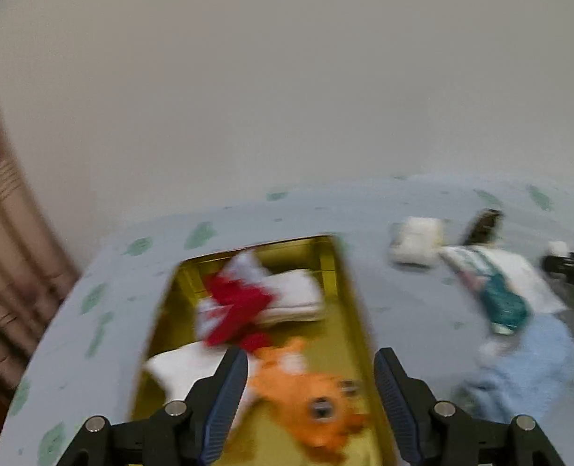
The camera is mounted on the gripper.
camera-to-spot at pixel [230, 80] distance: 16 in.
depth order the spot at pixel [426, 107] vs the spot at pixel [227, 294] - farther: The spot at pixel [426, 107].
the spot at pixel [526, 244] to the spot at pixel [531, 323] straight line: 8 in.
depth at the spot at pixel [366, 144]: 17 in.
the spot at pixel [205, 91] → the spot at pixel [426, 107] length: 14 in.
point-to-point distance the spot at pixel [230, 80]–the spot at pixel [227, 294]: 13 in.
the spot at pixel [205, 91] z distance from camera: 16 in.
